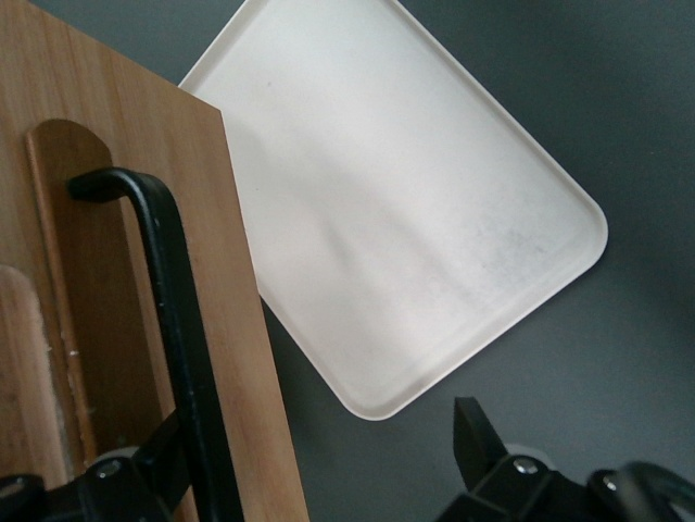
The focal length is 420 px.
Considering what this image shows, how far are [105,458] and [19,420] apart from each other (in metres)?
0.03

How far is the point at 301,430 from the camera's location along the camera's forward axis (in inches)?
16.10

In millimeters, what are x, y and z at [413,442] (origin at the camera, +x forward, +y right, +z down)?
(374, 54, 162)

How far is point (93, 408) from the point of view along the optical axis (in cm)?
12.7

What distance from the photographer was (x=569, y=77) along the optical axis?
1.044 ft

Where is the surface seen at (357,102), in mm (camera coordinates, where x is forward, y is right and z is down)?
(374, 4, -142)

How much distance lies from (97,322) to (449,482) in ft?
1.09

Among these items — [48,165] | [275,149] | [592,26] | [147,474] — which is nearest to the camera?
[147,474]

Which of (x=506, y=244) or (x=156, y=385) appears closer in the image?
(x=156, y=385)

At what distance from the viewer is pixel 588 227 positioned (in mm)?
320

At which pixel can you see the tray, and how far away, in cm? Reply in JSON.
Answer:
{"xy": [402, 218], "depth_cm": 36.6}

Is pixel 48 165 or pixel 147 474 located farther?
pixel 48 165

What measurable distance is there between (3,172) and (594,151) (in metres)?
0.35

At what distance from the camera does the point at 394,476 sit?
14.99 inches

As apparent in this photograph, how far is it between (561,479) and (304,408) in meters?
0.34

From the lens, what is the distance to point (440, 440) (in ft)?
1.20

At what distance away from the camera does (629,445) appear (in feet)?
1.05

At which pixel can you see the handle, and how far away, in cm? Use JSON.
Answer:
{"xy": [174, 306], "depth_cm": 12.2}

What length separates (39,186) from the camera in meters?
0.13
